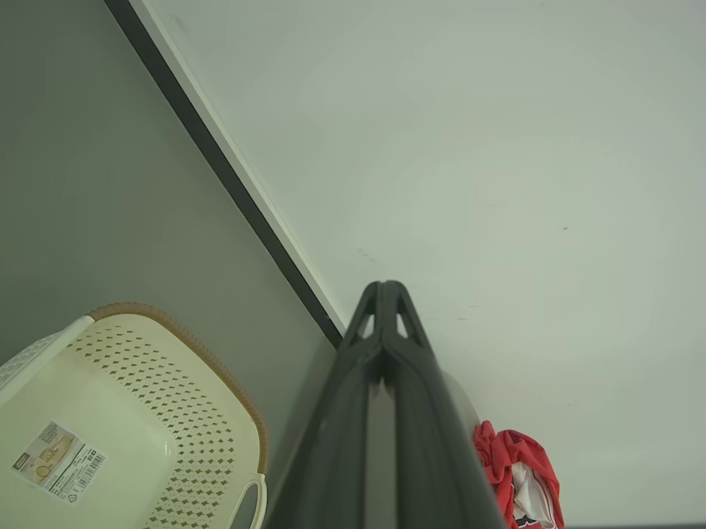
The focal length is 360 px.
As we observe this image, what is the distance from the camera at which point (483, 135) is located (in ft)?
1.905

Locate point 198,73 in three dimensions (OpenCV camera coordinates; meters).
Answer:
(-0.257, -0.319, 0.625)

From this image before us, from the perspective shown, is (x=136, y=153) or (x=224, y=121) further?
(x=224, y=121)

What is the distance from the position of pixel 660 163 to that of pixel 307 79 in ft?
1.929

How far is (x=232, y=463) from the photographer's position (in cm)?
48.1

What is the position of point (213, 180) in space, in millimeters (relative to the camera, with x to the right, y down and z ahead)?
(-268, -163, 724)

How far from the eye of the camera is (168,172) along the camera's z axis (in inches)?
25.17

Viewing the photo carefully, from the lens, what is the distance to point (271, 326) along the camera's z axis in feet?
2.542

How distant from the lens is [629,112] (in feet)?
1.678

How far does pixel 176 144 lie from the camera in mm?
667

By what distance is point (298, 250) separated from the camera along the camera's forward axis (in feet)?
2.583

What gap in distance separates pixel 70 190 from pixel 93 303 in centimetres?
15.3

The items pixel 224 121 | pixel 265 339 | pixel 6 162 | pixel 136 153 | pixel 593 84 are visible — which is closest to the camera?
pixel 6 162

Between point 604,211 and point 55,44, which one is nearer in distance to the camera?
point 55,44

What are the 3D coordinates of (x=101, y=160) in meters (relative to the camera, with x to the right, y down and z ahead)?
(-0.361, -0.150, 0.539)

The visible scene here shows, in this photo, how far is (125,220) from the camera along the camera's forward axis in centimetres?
55.0

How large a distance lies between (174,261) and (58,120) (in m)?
0.241

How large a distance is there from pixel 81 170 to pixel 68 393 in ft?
0.968

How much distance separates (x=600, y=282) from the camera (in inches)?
26.88

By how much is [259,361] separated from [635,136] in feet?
2.522

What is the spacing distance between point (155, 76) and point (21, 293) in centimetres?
42.1

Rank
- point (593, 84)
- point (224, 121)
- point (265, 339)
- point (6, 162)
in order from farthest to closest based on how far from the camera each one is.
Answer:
1. point (265, 339)
2. point (224, 121)
3. point (593, 84)
4. point (6, 162)
